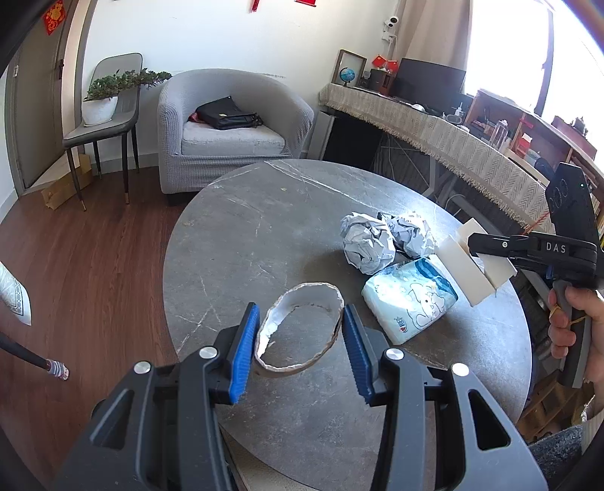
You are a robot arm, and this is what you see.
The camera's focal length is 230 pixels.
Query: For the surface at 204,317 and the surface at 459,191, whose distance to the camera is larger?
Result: The surface at 459,191.
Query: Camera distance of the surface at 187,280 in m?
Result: 0.157 m.
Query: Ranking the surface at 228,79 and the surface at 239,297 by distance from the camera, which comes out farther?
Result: The surface at 228,79.
